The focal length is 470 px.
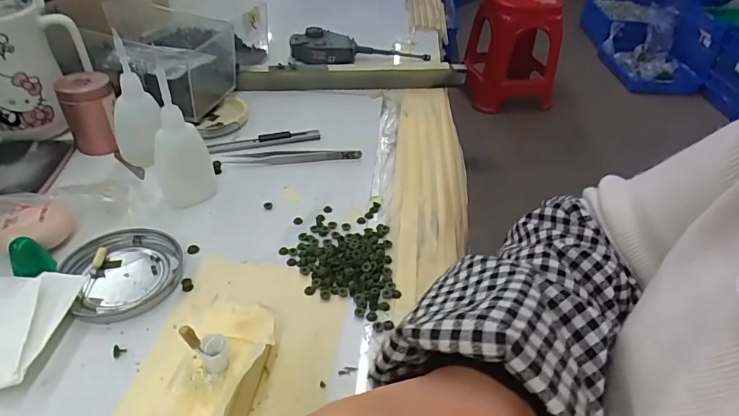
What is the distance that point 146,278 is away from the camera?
0.324m

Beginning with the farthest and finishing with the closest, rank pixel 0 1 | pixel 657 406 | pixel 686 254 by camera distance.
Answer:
1. pixel 0 1
2. pixel 686 254
3. pixel 657 406

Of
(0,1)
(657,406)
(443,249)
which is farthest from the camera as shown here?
(0,1)

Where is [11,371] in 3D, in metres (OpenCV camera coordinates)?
(-0.192, 0.087, 0.251)

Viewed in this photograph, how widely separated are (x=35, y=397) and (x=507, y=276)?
0.862 ft

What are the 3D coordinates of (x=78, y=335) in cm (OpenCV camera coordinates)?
(-17.7, 7.7, 28.4)

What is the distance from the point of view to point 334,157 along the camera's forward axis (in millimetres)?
448

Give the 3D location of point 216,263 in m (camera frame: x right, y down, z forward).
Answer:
(-0.111, 0.040, 0.339)

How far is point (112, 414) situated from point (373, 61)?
0.529 m

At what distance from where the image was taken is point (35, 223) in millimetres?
335

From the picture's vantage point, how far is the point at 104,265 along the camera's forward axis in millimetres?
332

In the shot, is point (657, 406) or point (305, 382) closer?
point (657, 406)

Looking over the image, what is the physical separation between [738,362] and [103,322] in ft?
1.088

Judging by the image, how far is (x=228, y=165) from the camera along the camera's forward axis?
0.434 metres

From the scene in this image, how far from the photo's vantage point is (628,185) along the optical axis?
0.334 metres

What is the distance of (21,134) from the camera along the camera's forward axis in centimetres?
43.6

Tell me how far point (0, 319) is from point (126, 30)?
430 millimetres

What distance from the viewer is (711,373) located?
0.636 ft

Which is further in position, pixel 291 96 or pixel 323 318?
pixel 291 96

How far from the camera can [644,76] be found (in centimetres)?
246.7

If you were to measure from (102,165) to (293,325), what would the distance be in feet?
0.859

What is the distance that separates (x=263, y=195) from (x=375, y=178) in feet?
0.331
